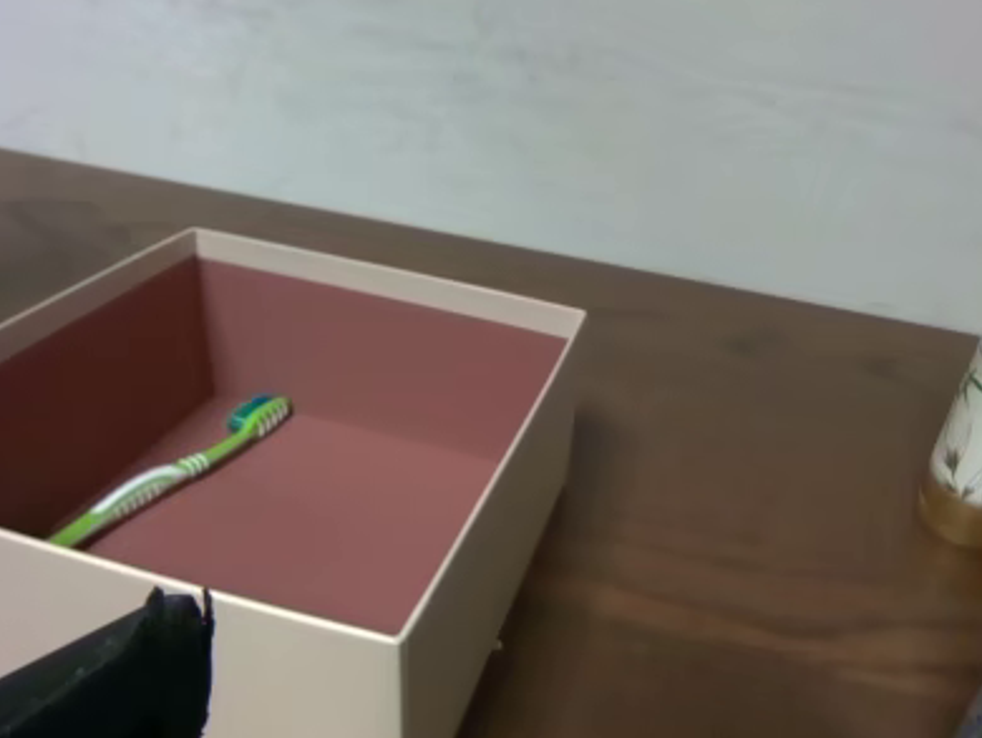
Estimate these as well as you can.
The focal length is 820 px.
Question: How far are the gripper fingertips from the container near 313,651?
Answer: It measures 5.2 in.

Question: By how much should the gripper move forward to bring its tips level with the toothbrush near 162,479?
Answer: Around 8.8 in forward.

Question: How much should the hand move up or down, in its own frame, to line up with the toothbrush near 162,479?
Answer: The gripper should go 4.6 in down.

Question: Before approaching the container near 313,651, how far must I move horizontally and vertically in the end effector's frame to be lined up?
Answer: It's 2.9 in left and 3.0 in down.

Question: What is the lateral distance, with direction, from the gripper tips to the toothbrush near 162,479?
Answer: Best guess: 7.6 in left.

